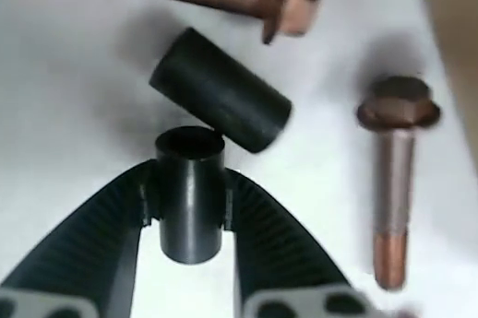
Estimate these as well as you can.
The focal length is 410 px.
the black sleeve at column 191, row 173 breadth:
2.1 centimetres.
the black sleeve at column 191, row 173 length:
3.8 centimetres.
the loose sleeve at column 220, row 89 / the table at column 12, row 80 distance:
5.8 centimetres.
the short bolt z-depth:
11.4 centimetres.
